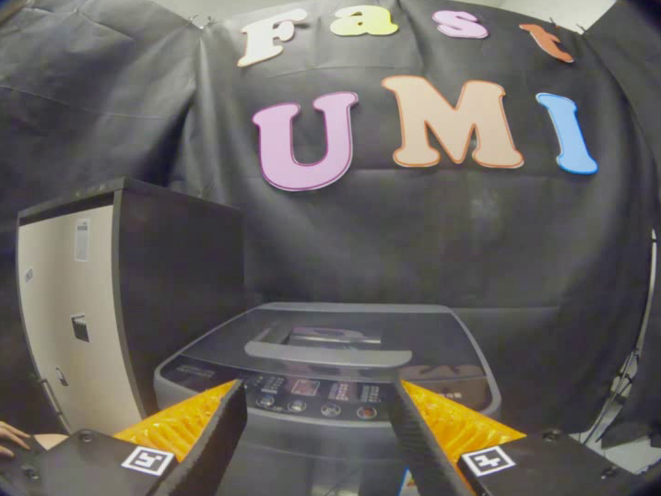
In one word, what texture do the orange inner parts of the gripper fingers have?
Ribbed
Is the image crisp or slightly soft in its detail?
Slightly soft
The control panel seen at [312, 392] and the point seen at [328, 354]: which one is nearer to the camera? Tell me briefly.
The control panel is nearer.
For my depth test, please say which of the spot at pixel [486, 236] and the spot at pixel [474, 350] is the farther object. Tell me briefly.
the spot at pixel [486, 236]
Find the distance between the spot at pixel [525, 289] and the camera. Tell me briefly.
It's roughly 59.8 cm from the lens.
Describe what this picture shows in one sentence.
A gripper with two orange and black fingers faces a dark top-loading washing machine beside a cabinet, with colourful letters on a black cloth backdrop behind.
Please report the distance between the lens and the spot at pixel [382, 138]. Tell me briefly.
The spot at pixel [382, 138] sits about 68.1 cm away.
